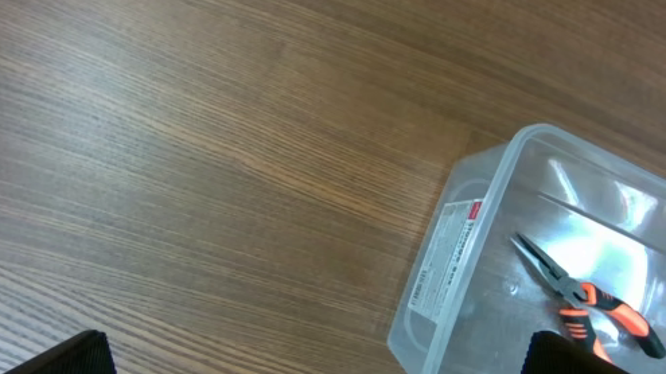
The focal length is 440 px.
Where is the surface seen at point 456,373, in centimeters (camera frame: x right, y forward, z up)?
(9.8, 34.5, -14.8)

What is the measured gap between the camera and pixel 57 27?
29.9cm

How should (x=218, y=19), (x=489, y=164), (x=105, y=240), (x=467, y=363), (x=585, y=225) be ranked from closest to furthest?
(x=489, y=164) < (x=105, y=240) < (x=218, y=19) < (x=467, y=363) < (x=585, y=225)

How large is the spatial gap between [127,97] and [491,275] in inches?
12.16

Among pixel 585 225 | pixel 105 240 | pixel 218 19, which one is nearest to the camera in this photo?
pixel 105 240

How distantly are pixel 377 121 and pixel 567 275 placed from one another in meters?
0.201

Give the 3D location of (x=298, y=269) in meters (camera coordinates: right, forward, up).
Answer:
(-0.026, 0.324, -0.062)

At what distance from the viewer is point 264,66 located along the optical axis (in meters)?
0.326

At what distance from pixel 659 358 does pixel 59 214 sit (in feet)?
1.646

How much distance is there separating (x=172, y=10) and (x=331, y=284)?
23.2 centimetres

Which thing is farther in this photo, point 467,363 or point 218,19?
point 467,363

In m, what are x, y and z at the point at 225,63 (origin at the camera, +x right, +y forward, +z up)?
(-0.079, 0.320, 0.090)

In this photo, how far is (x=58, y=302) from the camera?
0.952 feet

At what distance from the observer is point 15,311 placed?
0.934 ft

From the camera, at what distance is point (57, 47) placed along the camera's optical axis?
298 mm

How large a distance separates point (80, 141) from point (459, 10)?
306 mm

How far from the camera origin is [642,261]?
38.3 cm

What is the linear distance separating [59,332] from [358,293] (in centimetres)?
21.1

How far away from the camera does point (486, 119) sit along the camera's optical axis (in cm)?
36.0

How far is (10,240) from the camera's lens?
0.286 m

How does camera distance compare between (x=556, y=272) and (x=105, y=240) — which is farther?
(x=556, y=272)

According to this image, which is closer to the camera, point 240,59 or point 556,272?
point 240,59

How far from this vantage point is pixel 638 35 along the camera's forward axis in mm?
393
